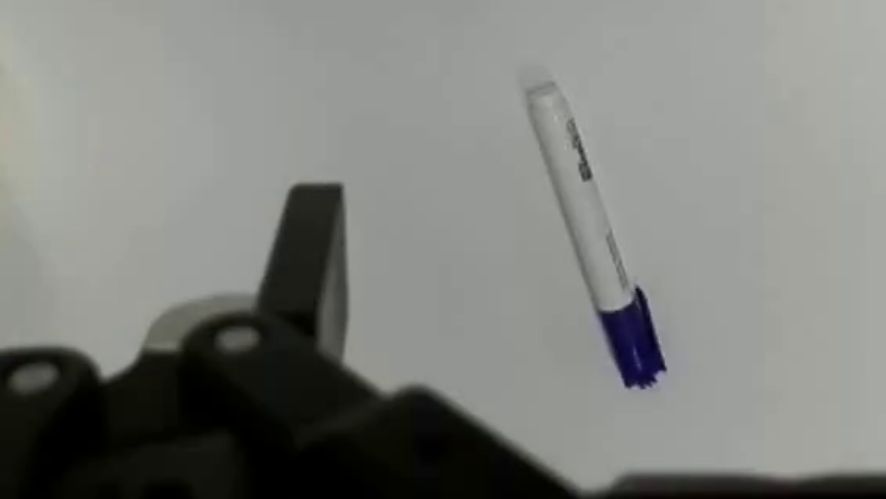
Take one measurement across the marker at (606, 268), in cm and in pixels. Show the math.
Physical size: about 13.8 cm
Edge pixels: (536, 75), (649, 385)
Size in pixels = sqrt((649 - 536)^2 + (385 - 75)^2) = 330 px
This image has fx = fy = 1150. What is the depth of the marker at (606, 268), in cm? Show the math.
Depth = focal length * physical size / size in pixels = 1150 * 13.8 / 330 = 48.1 cm
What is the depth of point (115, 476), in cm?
11.0
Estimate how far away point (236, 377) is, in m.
0.11
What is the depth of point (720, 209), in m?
0.47
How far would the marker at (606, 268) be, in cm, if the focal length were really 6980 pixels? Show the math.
Depth = focal length * physical size / size in pixels = 6980 * 13.8 / 330 = 291.9 cm
